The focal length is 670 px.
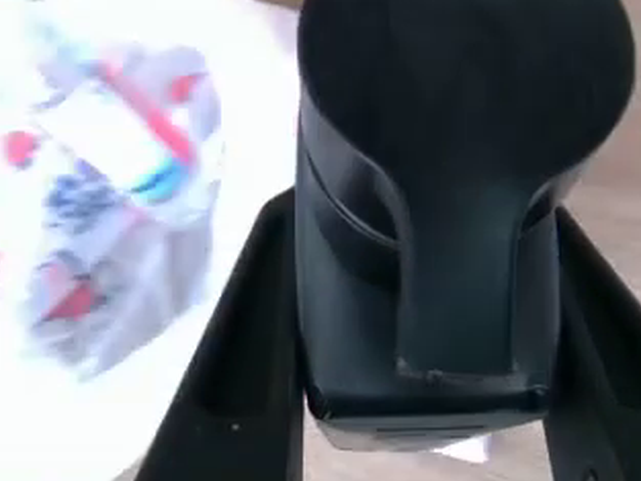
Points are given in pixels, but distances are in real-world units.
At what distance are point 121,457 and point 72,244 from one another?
0.146m

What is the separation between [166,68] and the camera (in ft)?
1.443

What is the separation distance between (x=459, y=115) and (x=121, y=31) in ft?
1.375

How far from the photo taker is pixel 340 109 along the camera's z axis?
0.067 meters

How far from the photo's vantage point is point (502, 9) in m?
0.070

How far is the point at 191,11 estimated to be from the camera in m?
0.409

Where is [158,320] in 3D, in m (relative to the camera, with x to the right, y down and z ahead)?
(-0.107, 0.053, 0.446)

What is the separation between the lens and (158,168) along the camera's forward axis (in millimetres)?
412

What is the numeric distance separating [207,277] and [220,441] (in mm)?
340

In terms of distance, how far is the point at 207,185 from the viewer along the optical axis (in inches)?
17.34

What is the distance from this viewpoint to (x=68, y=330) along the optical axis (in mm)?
434

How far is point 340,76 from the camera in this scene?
6.8cm

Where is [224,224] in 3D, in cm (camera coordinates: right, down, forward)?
(-5.7, -1.0, 40.3)

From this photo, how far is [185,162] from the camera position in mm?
427

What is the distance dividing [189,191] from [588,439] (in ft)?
1.248

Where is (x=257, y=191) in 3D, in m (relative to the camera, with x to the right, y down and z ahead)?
(-0.037, -0.029, 0.391)

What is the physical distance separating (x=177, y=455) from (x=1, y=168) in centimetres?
42.7
